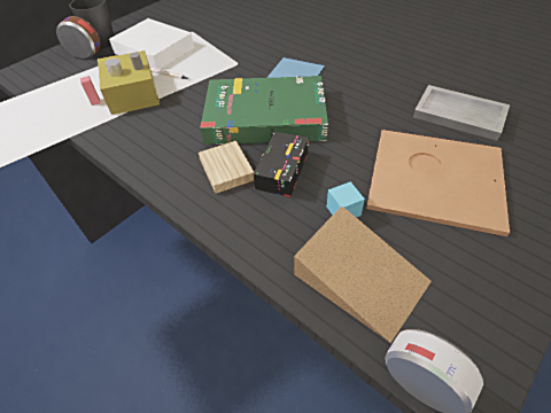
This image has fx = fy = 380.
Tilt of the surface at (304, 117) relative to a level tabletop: 0 degrees
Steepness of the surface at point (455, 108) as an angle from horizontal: 0 degrees
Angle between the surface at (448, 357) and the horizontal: 4 degrees
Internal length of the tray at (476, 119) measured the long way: 12.6 cm
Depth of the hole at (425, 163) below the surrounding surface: 0.4 cm
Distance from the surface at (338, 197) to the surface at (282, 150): 12.6 cm
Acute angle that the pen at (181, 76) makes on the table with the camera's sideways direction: 24 degrees
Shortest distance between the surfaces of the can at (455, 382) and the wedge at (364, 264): 2.1 cm
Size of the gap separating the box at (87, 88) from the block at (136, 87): 1.8 cm
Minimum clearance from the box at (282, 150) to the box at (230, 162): 0.7 cm
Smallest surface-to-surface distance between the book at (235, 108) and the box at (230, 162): 1.5 cm
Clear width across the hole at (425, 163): 5.1 cm
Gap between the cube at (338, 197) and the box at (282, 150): 5.7 cm
